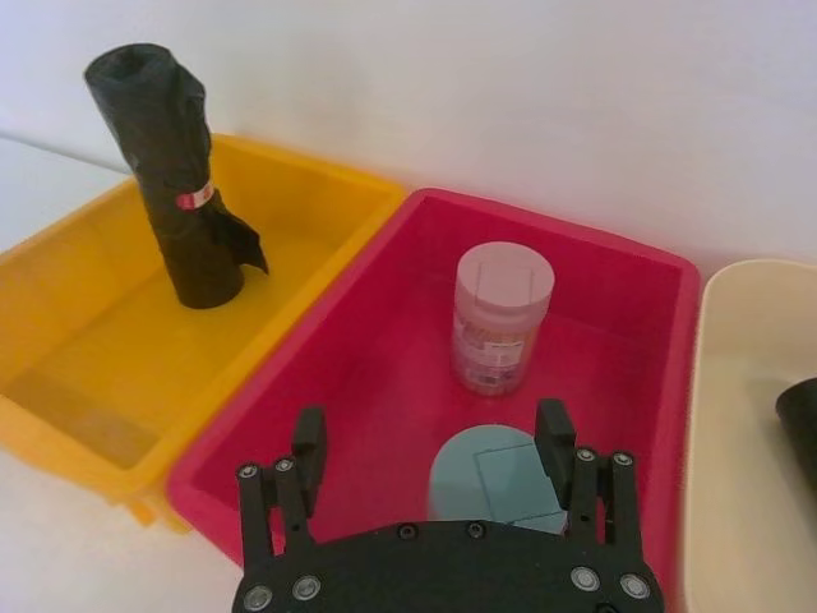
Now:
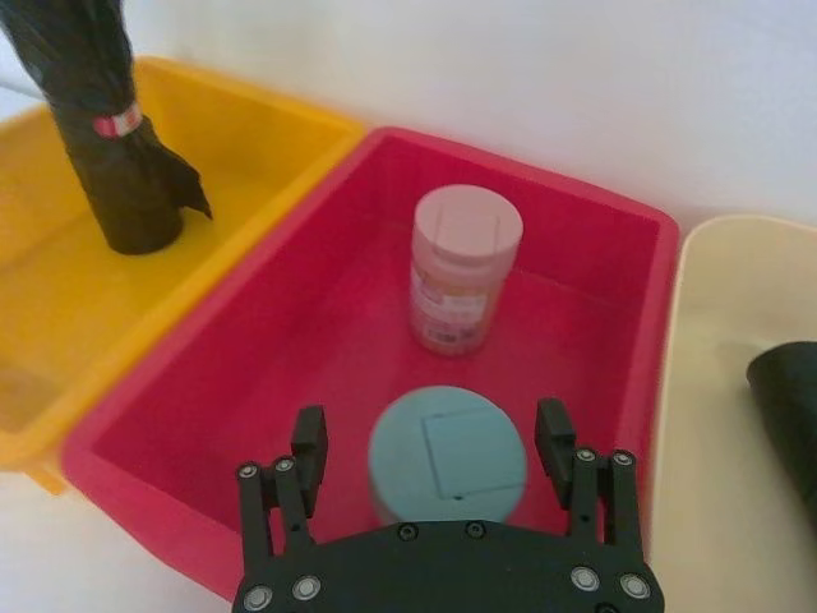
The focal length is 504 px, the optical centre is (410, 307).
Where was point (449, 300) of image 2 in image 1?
[490, 346]
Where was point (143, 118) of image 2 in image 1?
[214, 190]
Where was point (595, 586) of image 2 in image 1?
on the gripper
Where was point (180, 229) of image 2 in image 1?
[241, 284]
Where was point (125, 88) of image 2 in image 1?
[204, 169]
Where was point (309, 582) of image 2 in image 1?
on the gripper
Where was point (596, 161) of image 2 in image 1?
[619, 213]
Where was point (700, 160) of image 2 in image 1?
[716, 210]
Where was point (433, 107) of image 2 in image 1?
[467, 170]
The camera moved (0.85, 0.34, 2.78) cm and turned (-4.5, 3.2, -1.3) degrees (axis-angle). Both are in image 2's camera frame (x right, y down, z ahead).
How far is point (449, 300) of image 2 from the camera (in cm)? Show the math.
Same point in image 1: (490, 346)
Lens distortion: small
With the camera's turn undone = (490, 346) rotated by (4.5, -3.2, 1.3) degrees = (461, 308)
Disparity in x = 461 - 449 = 12 px
Pixels from centre = 461 - 410 = 51 px
Depth = (focal length · move right - pixels from centre · move ahead) / disparity = (504 · 0.85 - 51 · 2.78) / 12 = (428.4 - 141.78) / 12 = 286.62 / 12 = 23.9 cm
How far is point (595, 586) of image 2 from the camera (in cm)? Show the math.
Same point in image 1: it moves with the camera, so can't triangulate
Estimated depth ≈ 9.9 cm
